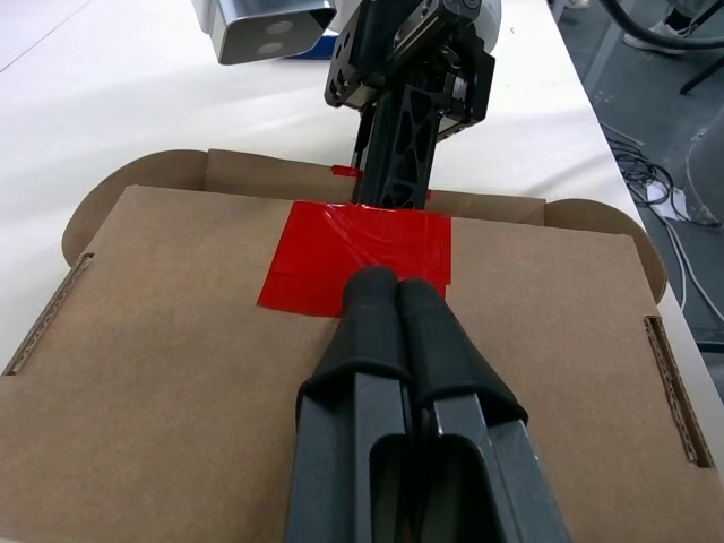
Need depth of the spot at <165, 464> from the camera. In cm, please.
8.2
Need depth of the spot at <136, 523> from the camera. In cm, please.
7.5
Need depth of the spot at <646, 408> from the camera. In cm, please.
9.3
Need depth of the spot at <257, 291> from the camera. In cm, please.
11.0
